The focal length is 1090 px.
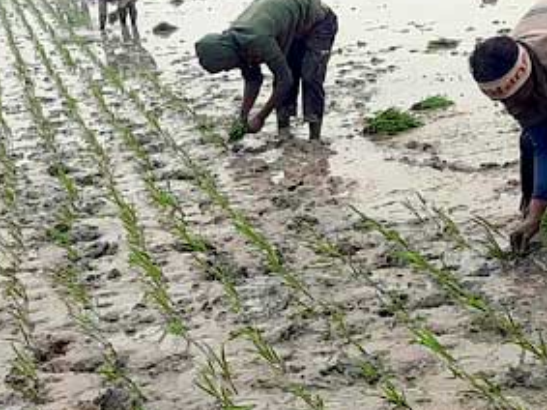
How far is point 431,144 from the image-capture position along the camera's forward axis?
7259 millimetres

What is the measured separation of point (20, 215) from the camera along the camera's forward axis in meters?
6.79

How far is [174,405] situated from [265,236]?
190 cm

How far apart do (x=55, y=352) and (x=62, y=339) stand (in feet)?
0.32

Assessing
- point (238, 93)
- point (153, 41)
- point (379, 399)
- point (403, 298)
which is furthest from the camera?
point (153, 41)

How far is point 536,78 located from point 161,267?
2227 millimetres

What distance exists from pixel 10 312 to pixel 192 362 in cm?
119

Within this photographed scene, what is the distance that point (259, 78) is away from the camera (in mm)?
7539

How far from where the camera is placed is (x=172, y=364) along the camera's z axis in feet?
14.3

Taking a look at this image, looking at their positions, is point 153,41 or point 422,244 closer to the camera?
point 422,244

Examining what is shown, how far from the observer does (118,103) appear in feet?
33.3

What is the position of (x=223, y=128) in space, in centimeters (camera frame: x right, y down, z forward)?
(-39, -60, 860)

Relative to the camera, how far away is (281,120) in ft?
26.2

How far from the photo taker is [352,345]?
4251 millimetres

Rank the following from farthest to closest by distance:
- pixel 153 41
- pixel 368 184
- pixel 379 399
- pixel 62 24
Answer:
pixel 62 24 → pixel 153 41 → pixel 368 184 → pixel 379 399

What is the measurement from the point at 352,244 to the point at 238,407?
1.85 meters

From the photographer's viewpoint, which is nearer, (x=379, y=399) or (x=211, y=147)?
(x=379, y=399)

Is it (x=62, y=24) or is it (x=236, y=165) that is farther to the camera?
(x=62, y=24)

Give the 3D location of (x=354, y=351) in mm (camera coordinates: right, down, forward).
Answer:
(315, 563, 4244)

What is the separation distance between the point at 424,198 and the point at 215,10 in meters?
11.6

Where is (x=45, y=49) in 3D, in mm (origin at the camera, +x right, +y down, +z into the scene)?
(-2921, -2024, 14552)

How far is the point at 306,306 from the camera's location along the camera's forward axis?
4.67 meters

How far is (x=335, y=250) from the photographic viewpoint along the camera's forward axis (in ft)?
17.4
